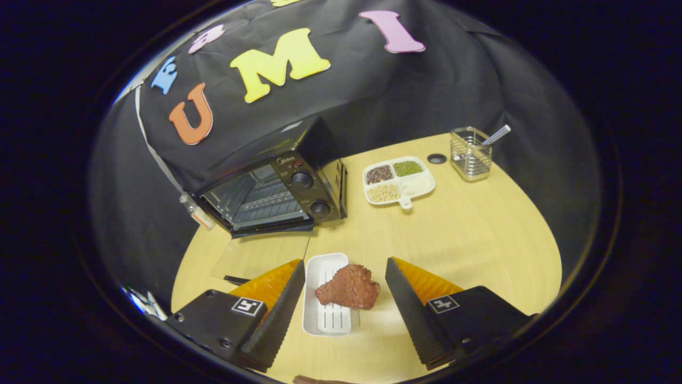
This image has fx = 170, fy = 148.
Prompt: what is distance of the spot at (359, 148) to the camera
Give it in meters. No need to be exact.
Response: 0.63 m

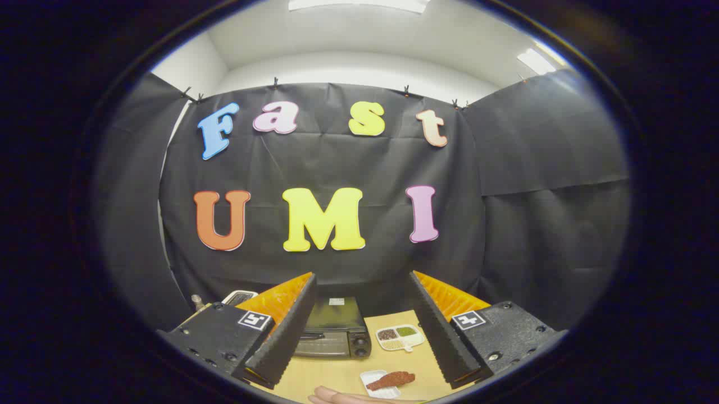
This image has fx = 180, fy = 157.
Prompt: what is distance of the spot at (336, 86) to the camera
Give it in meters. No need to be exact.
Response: 0.81 m

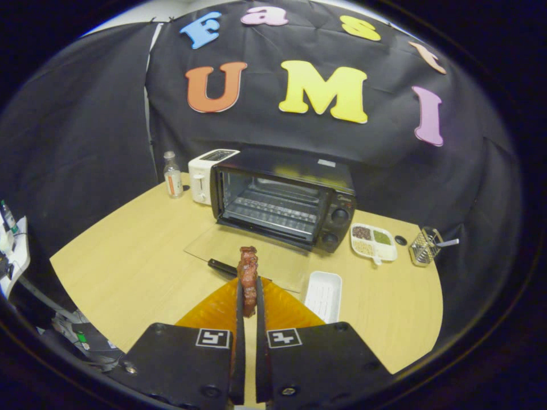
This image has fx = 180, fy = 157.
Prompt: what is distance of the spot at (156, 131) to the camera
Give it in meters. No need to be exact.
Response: 0.77 m

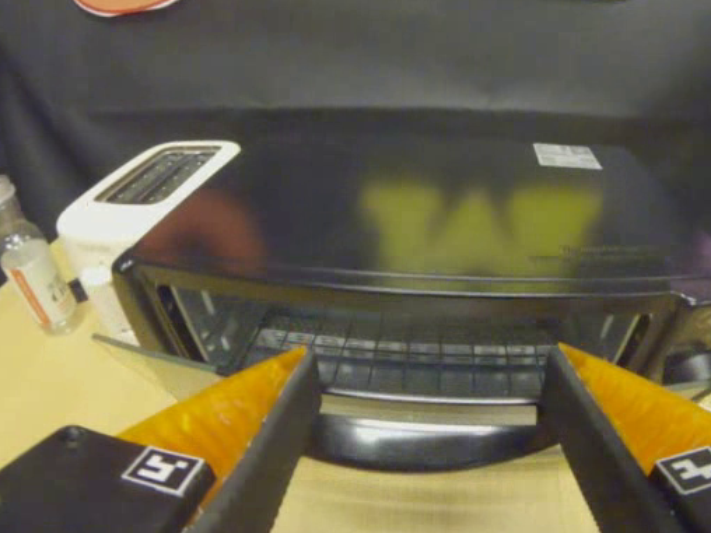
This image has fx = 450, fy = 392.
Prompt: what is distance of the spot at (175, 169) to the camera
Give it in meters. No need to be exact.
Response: 0.41 m

